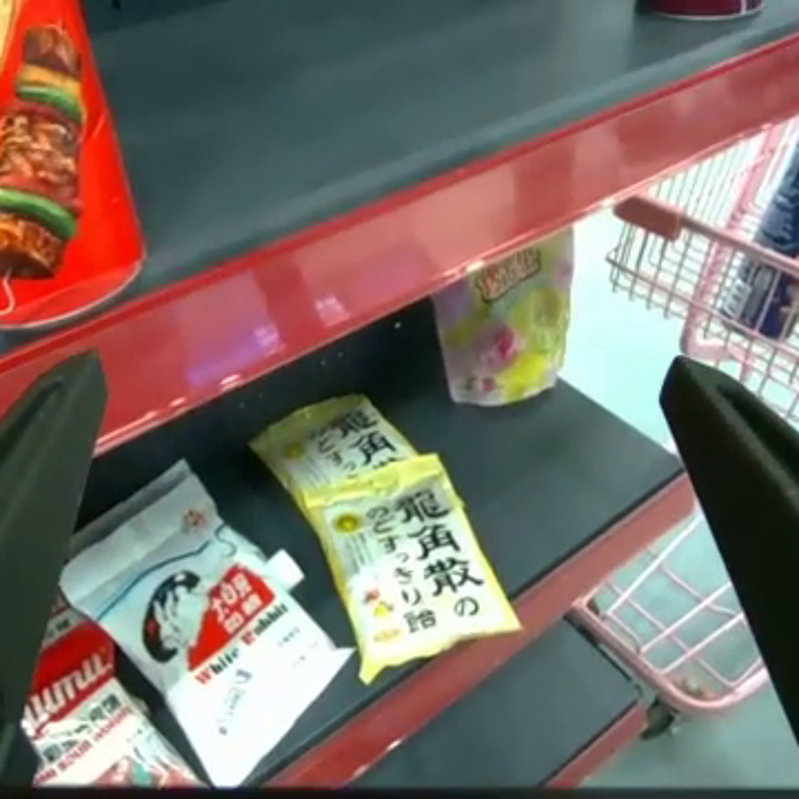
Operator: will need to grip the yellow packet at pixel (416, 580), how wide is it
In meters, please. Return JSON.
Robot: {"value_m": 0.126}
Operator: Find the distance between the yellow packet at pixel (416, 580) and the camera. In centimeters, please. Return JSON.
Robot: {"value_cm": 60.6}
